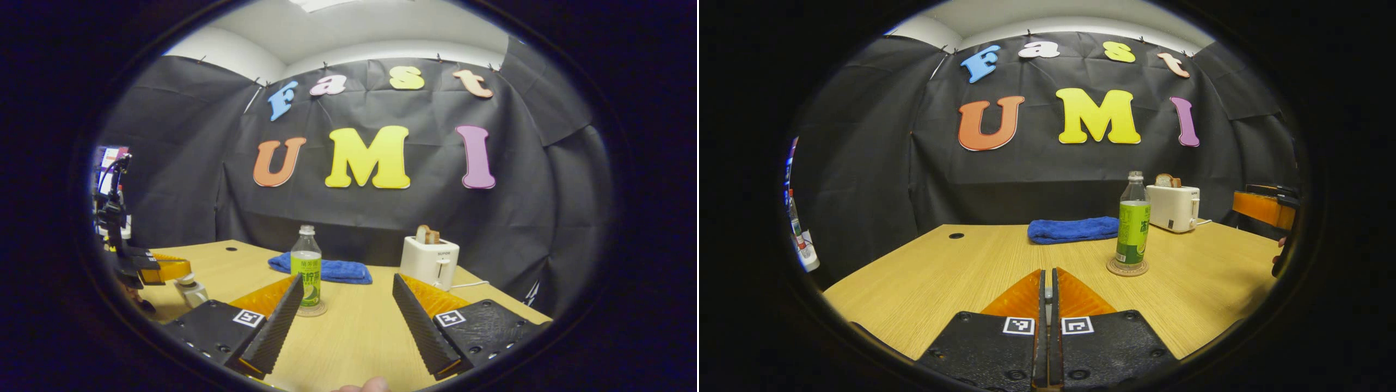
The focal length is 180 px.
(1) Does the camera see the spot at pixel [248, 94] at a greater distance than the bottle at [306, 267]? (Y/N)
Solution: Y.
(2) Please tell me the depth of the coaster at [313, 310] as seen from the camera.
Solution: Approximately 305 mm.
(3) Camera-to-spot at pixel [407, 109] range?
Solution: Approximately 725 mm.
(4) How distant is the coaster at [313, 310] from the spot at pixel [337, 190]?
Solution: Approximately 538 mm.
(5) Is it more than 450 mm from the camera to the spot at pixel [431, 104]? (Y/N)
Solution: Y.
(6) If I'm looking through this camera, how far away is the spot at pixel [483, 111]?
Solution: Approximately 563 mm.
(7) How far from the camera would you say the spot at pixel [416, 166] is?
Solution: Approximately 651 mm.
